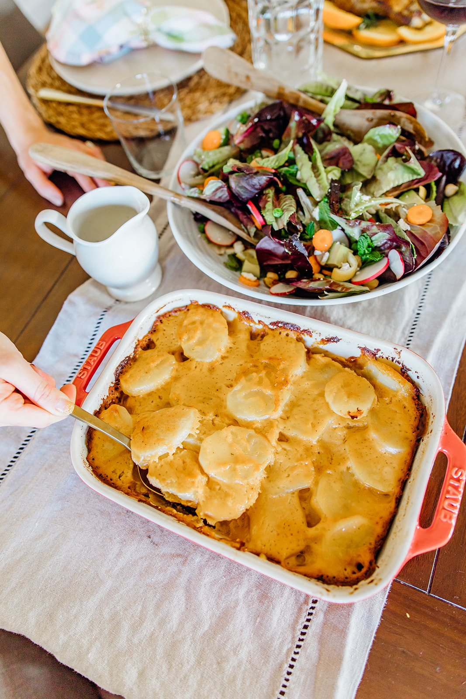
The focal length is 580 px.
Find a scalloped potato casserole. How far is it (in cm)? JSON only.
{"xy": [263, 440], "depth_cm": 47.1}
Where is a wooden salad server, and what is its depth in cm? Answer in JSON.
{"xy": [278, 90], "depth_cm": 63.9}
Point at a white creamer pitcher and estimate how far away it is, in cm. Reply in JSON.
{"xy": [110, 240], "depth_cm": 53.2}
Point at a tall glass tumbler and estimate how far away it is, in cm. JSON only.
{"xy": [146, 122], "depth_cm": 68.6}
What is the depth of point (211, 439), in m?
0.469
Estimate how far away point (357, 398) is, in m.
0.476
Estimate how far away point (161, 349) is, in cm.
53.1
